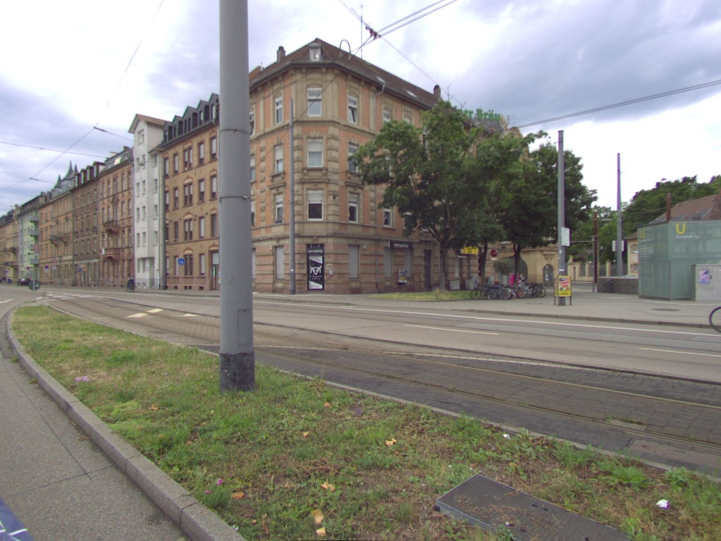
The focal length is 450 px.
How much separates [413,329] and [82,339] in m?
8.11

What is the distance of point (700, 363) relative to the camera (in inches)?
290

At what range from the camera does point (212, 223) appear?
39147 mm

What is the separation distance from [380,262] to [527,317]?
18.1 m

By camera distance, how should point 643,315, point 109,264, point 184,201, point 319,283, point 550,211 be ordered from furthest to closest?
1. point 109,264
2. point 184,201
3. point 550,211
4. point 319,283
5. point 643,315

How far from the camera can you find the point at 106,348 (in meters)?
8.12

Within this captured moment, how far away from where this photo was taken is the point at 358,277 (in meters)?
32.9

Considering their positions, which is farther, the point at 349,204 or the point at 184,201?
the point at 184,201

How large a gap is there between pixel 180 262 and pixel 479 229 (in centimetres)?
2466

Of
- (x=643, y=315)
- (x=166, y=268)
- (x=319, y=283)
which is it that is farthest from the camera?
(x=166, y=268)

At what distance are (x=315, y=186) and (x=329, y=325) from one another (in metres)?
18.7

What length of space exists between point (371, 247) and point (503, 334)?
2249 centimetres

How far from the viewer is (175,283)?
43.8 meters

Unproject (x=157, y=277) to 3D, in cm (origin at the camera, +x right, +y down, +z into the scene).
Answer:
(-2177, 79, 4715)

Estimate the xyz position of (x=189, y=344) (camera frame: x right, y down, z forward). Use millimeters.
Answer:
(-3725, 1578, 9655)

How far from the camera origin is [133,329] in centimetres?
1235

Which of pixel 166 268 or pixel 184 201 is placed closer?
pixel 184 201

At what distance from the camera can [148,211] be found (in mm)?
47189

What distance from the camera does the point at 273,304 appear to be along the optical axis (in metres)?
24.9

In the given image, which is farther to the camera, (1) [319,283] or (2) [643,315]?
(1) [319,283]

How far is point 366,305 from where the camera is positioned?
916 inches

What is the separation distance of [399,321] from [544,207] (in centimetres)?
2307

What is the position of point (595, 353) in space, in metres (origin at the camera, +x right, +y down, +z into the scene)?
(4.30, 1.48, 8.49)
